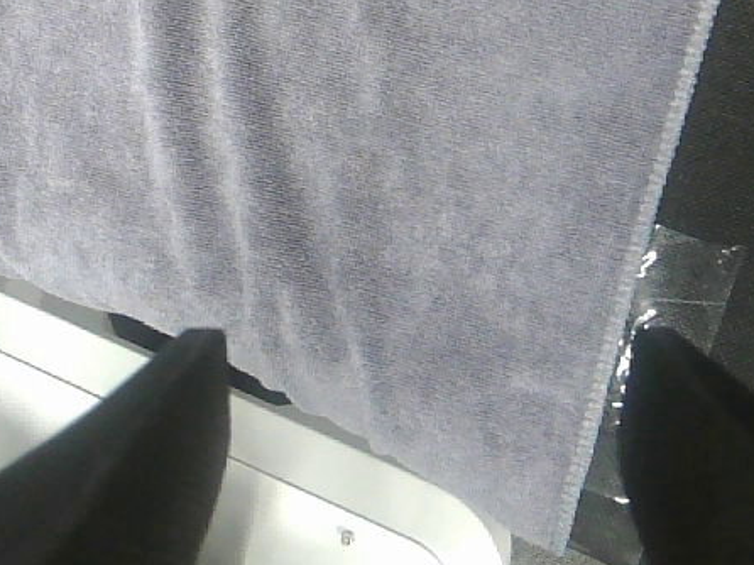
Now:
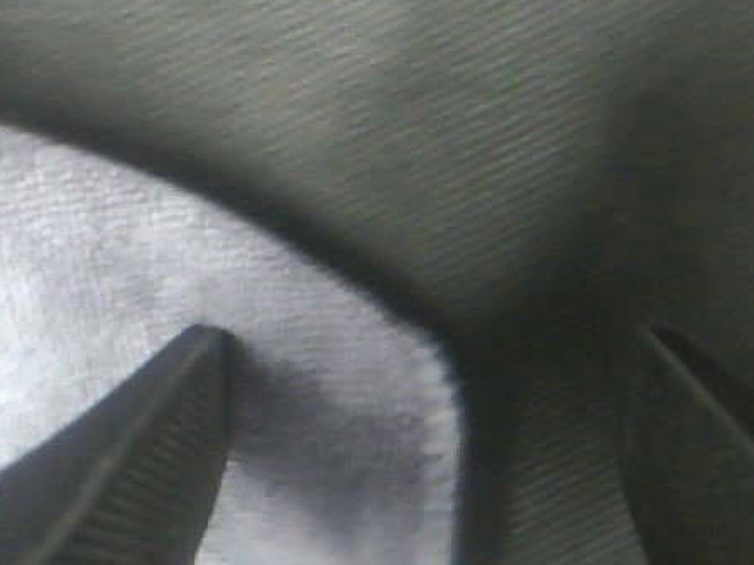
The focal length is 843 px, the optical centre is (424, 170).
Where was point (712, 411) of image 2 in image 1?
on the gripper
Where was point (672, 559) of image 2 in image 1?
on the gripper
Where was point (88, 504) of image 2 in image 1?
on the gripper
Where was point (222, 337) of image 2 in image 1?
on the gripper
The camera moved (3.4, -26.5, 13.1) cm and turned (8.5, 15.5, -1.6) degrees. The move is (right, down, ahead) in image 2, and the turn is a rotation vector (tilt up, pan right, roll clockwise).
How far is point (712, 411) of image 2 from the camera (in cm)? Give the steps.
In image 1: it moves with the camera, so can't triangulate
Depth by eye ≈ 9.2 cm
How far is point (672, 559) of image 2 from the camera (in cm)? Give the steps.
In image 1: it moves with the camera, so can't triangulate
Depth by eye ≈ 10.2 cm
